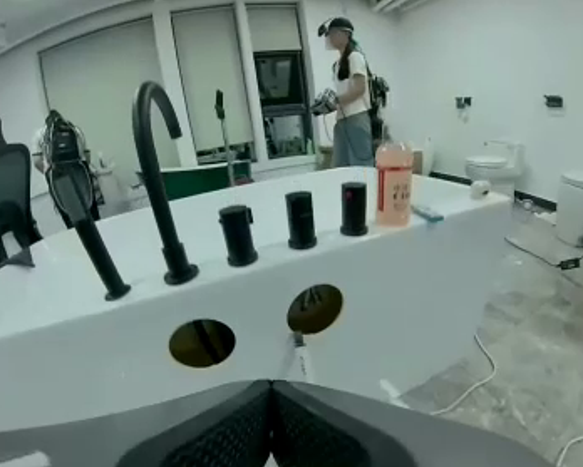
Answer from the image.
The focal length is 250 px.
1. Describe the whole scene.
A white bathtub with black fittings and two round openings in its side fills the middle of a bright, white-walled room. Behind it, two people wearing backpacks stand near tall windows with blinds, and white toilets are on the right. The dark tips of a gripper show at the bottom edge.
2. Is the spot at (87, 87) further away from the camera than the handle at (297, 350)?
Yes.
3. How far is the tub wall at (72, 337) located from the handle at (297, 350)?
Estimated: 0.36 m.
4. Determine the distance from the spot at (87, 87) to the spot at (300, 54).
roughly 2.66 m
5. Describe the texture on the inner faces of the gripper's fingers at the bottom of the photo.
A fine, dark, bumpy grid
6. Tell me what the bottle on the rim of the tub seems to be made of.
It seems to be made of clear plastic.
